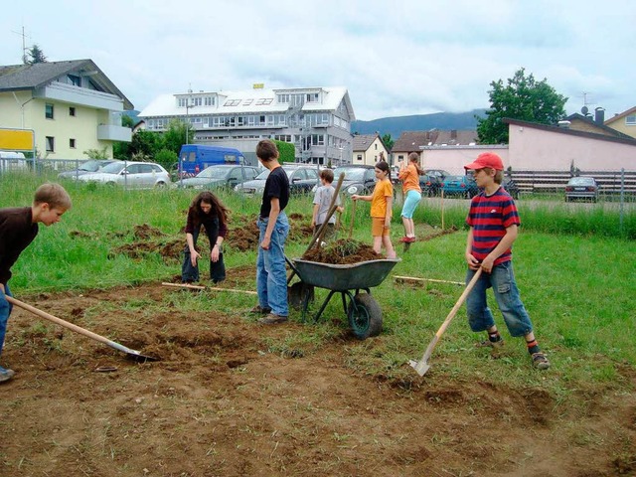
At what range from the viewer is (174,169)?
26156mm

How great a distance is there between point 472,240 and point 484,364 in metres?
1.05

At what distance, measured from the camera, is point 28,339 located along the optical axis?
5133 mm

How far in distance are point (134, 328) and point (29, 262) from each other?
3.80m

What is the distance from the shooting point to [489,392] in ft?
14.0

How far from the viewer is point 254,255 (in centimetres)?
1028

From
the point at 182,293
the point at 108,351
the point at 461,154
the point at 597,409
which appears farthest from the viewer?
the point at 461,154

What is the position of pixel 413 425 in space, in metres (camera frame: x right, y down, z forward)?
(0.61, 1.20, 3.72)

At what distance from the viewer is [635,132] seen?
62.3 metres

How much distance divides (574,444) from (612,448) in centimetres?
21

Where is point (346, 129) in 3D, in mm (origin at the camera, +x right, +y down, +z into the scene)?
(3688, -14169, 75625)

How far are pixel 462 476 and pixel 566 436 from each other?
0.96 metres

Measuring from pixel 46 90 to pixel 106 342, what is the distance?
3662 centimetres

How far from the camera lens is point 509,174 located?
57.8 feet

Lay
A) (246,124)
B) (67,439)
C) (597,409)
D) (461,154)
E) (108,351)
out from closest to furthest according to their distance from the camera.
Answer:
1. (67,439)
2. (597,409)
3. (108,351)
4. (461,154)
5. (246,124)

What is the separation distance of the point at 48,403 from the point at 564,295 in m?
6.05

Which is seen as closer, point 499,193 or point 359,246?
point 499,193

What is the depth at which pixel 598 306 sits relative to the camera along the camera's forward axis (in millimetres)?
6770

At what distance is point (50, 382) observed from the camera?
14.0 feet

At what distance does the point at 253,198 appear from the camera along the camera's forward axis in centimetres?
1611

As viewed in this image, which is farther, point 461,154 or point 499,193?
point 461,154

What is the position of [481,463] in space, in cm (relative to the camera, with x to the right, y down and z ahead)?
(94, 129, 333)

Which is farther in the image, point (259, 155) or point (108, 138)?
point (108, 138)
